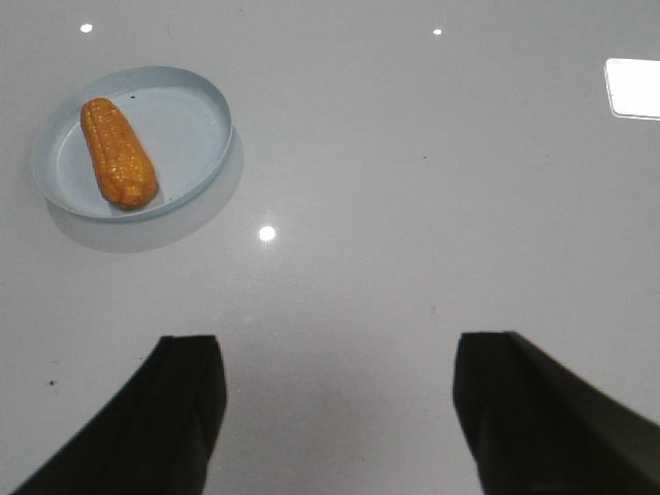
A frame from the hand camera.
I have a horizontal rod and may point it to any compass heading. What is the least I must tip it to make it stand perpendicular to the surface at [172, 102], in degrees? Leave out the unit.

88

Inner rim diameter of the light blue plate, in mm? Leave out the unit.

179

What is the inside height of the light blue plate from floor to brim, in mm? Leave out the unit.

17

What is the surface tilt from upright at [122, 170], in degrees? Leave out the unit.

73

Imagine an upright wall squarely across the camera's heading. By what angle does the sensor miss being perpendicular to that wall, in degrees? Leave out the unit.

30

